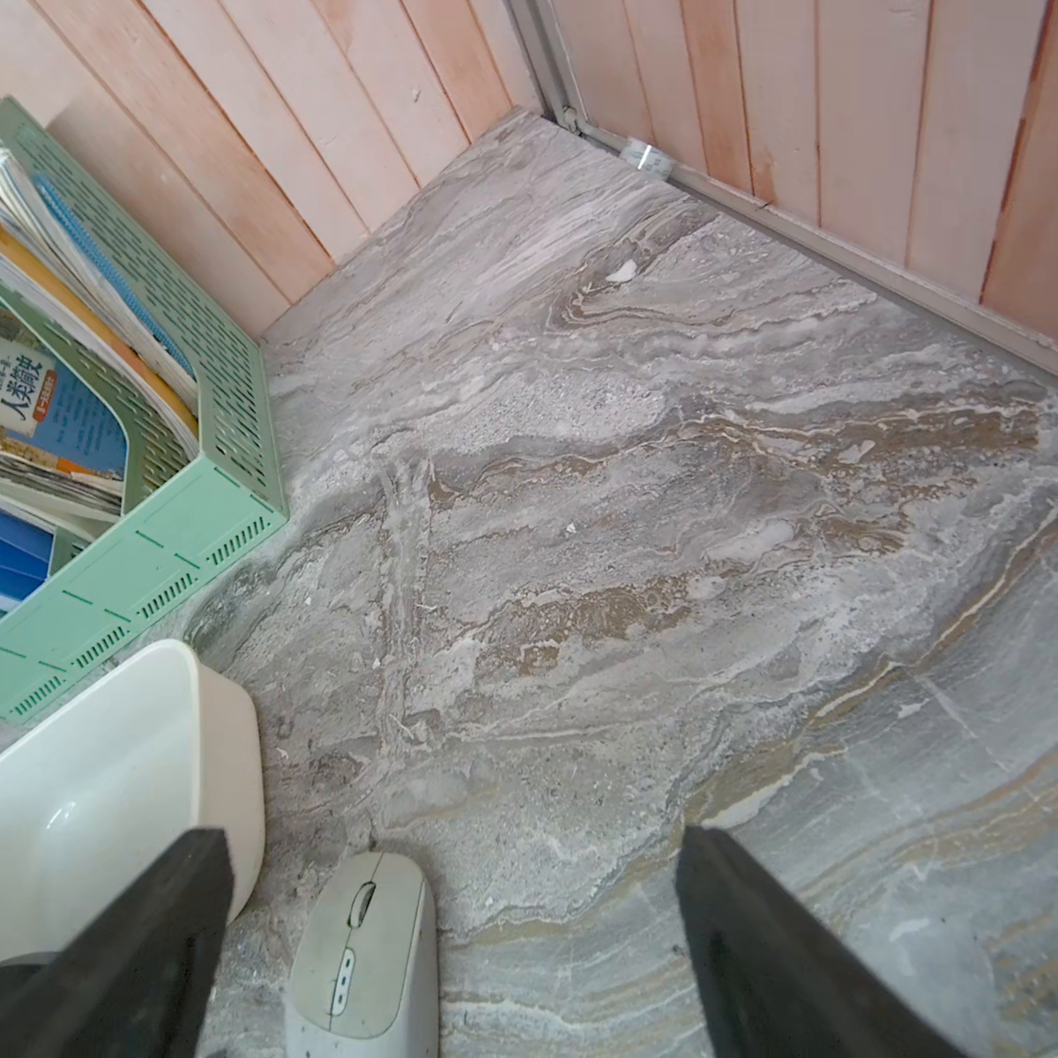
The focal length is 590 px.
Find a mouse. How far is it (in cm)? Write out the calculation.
Location: (365, 964)
Edge pixels: (295, 954), (436, 954)
Span in the image = 436 - 295 = 141 px
Actual span ≈ 6.7 cm
Distance = focal length · actual span / span in the image = 590 · 6.7 / 141 = 28.0 cm
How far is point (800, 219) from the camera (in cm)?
42.5
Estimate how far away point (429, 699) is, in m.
0.342
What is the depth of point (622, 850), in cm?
25.7
